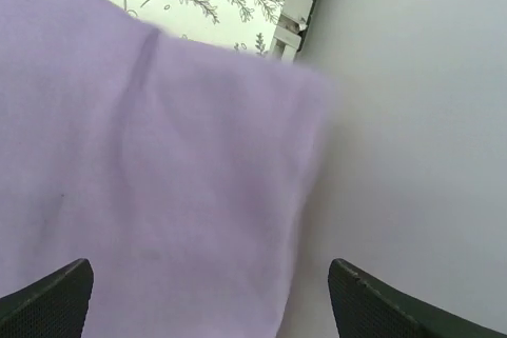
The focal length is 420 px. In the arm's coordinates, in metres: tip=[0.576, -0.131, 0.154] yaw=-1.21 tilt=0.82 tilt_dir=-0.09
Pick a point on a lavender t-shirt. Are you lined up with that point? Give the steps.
Lavender t-shirt: at (86, 209)
Where the gripper would land if lowered straight down: (133, 219)
Error right in the image ≈ -0.027 m
Error up in the image ≈ 0.008 m
Image right, in the arm's axes = (cos(yaw), sin(yaw)) = (cos(-1.21), sin(-1.21)) = (0.353, -0.936)
Image up, in the arm's axes = (-sin(yaw), cos(yaw)) = (0.936, 0.353)
Move = error right × image right + error up × image up = -0.027 × (0.353, -0.936) + 0.008 × (0.936, 0.353) = (-0.002, 0.028) m
Goal = tip + move = (0.576, -0.131) + (-0.002, 0.028) = (0.574, -0.103) m
Length of the move = √((-0.002)² + 0.028²) = 0.028 m
Lined up (within 0.02 m)? 0.028 ≥ 0.02, so no
